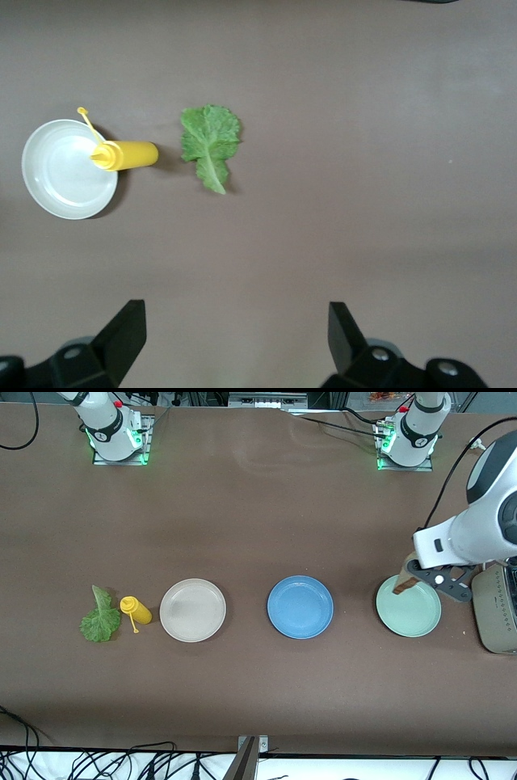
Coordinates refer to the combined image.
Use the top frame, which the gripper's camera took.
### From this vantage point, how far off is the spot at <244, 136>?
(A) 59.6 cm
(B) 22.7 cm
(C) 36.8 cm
(A) 59.6 cm

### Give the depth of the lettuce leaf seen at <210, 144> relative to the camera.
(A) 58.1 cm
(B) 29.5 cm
(A) 58.1 cm

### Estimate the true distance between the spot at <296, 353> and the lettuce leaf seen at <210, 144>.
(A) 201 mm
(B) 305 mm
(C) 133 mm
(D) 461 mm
(D) 461 mm

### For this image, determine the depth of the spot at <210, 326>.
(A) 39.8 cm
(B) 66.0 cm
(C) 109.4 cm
(B) 66.0 cm

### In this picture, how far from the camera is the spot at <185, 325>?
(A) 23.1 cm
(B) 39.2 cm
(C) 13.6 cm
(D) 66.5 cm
(D) 66.5 cm

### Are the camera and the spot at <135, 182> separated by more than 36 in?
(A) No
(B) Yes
(A) No

